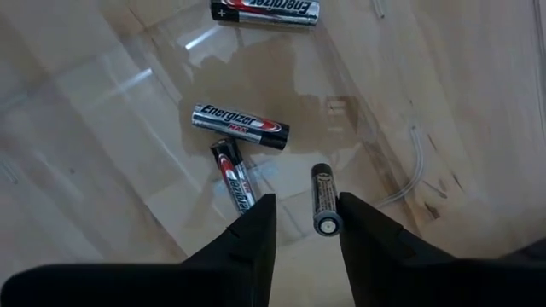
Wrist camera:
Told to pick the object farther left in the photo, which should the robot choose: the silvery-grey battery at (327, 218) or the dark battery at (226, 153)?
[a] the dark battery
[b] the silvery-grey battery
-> [a]
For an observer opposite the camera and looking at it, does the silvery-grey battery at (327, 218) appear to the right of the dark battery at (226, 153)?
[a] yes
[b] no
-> [b]
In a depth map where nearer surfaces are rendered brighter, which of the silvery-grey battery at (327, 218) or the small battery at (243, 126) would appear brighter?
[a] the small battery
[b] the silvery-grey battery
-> [b]
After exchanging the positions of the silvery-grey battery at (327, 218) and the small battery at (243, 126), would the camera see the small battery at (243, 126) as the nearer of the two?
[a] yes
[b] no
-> [a]
